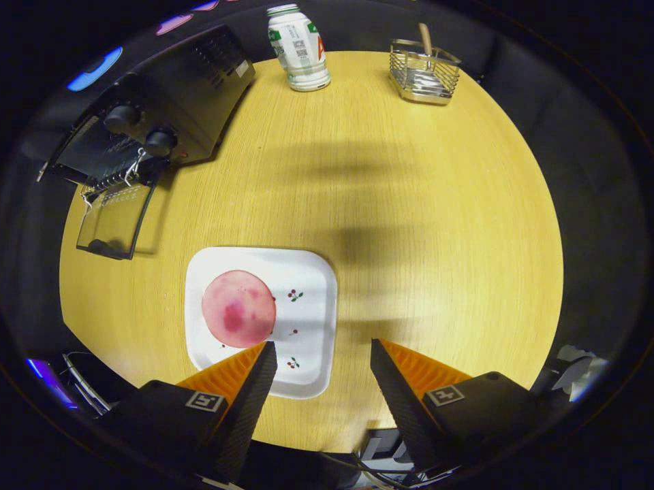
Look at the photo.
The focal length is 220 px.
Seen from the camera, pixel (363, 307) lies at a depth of 19.1 cm.
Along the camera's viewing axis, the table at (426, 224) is 19.6 cm out.
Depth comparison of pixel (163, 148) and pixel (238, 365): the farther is pixel (163, 148).
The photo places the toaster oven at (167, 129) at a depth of 16.0 cm.
